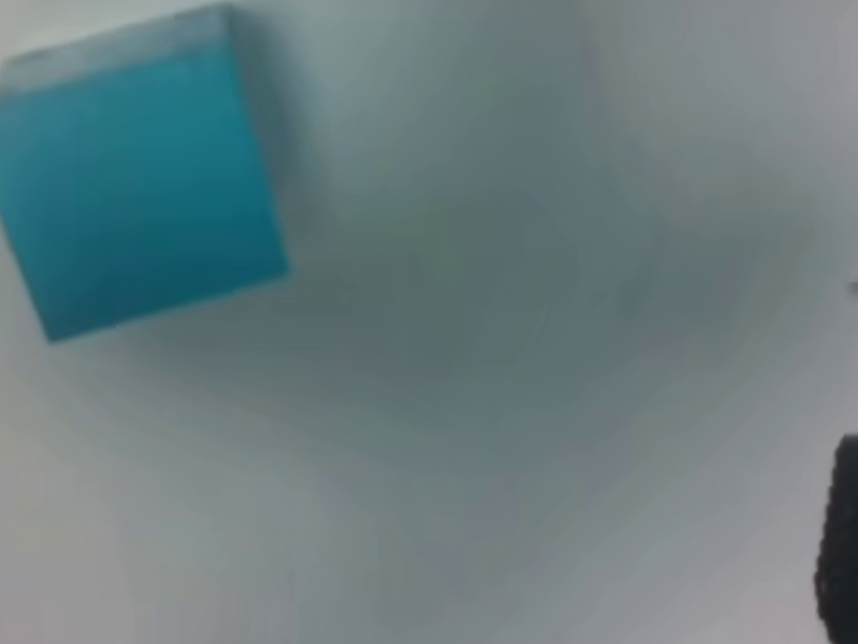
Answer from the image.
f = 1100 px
Is the small matte sky-blue cube to your left, gripper-wise? (Y/N)
Y
Using the camera on the wrist, should the hand be nudged up or down to point right at the small matte sky-blue cube?
up
Estimate the distance between the camera and the small matte sky-blue cube. I need it in millimeters.
163 mm
